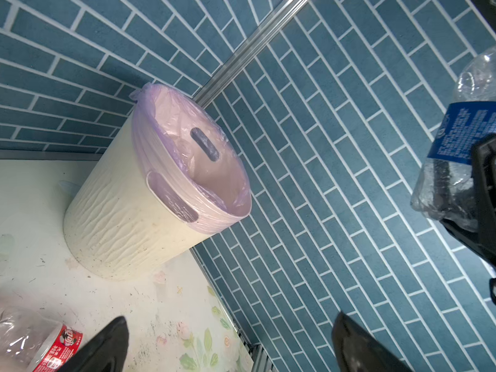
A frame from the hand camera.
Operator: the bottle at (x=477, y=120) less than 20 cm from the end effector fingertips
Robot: No
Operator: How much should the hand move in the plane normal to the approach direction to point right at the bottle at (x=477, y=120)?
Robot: Right: 21.1 cm and up: 6.7 cm
